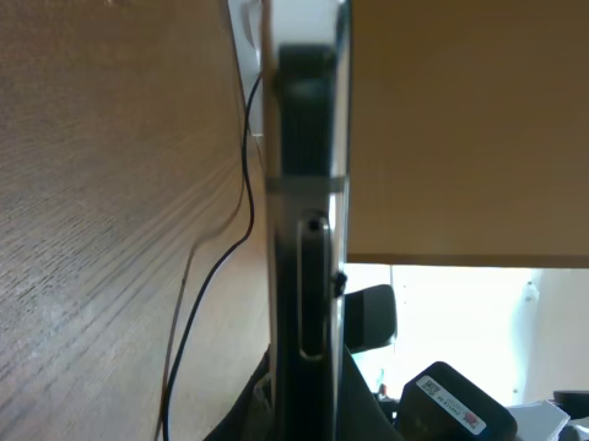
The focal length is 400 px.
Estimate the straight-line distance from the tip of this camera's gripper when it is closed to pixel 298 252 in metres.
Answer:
0.05

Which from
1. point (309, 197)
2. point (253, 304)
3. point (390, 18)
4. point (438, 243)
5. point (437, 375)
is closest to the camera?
point (309, 197)

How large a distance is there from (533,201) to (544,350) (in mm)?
2527

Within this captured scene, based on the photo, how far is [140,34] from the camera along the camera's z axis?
0.908ft

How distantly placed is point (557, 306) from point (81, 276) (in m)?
3.19

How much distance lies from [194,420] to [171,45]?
300 millimetres

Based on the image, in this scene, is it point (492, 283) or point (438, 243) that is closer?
point (438, 243)

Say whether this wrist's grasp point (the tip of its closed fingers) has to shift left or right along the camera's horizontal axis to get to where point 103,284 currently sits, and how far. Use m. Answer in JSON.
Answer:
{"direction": "left", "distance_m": 0.112}

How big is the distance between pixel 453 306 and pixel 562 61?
8.079 feet

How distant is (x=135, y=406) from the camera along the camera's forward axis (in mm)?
252

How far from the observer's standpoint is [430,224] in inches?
34.69

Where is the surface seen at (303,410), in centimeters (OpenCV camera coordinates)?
(0.2, 3.1, 6.3)

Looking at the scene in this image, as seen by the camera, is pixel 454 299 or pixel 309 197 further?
pixel 454 299

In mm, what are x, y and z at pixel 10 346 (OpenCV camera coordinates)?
(-119, 53, 172)

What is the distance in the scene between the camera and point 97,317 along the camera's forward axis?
0.22 metres

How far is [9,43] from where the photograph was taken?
0.587 feet

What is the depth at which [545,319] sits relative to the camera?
270.2cm

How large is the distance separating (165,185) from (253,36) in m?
0.24

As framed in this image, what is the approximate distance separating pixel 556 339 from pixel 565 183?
8.250 feet

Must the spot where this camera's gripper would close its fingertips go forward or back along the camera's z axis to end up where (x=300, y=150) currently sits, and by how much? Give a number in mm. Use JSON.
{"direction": "back", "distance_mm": 40}

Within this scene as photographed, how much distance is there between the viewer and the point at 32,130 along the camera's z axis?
18.9cm

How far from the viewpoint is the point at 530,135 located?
73.0 cm

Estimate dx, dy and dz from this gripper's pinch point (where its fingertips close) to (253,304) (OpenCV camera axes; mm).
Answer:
(-53, 67, 389)

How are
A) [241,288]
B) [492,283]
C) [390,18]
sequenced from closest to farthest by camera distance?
[241,288]
[390,18]
[492,283]

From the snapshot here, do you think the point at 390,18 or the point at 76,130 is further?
the point at 390,18

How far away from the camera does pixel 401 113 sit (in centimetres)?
75.8

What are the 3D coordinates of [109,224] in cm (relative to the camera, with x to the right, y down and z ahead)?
(-10.7, 0.3, 23.8)
